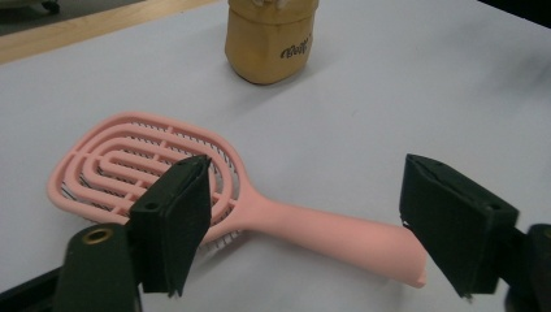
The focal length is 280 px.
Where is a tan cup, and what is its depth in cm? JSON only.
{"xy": [270, 24], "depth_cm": 22.4}
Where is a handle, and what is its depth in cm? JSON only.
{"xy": [377, 246], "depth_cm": 15.0}
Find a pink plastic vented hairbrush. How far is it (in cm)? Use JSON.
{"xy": [125, 152], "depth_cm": 17.0}
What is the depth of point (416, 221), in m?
0.091
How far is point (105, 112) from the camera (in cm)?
23.5
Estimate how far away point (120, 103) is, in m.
0.243
